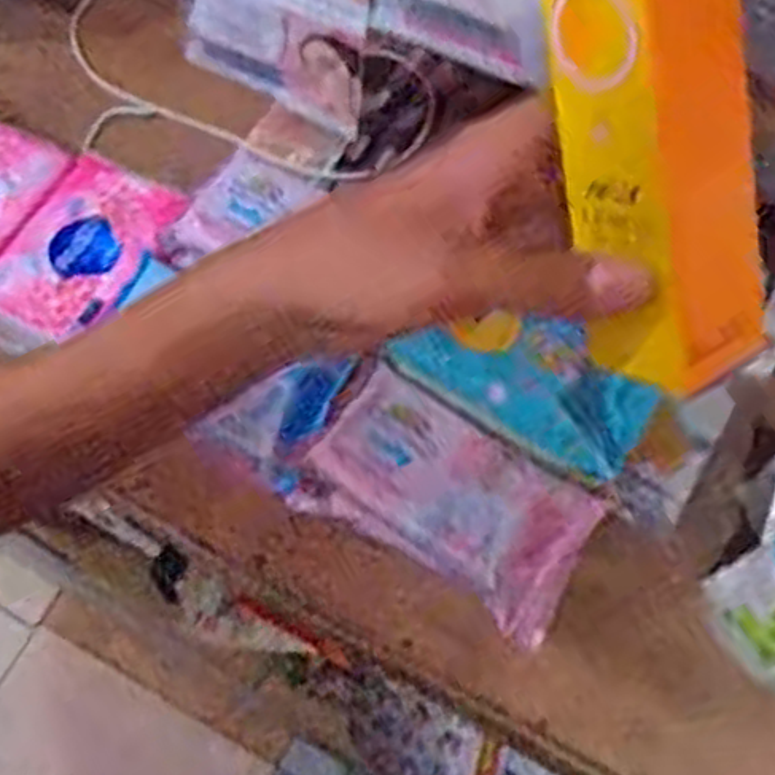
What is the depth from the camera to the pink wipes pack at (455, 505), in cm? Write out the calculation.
Edges: (307, 444), (561, 600)
Real span across the view ≈ 20.3 cm
Apparent span = √((561 − 307)² + (600 − 444)²) = 298 px
Focal length ≈ 1040 px
Distance = focal length × real span / apparent span = 1040 × 20.3 / 298 = 70.8 cm
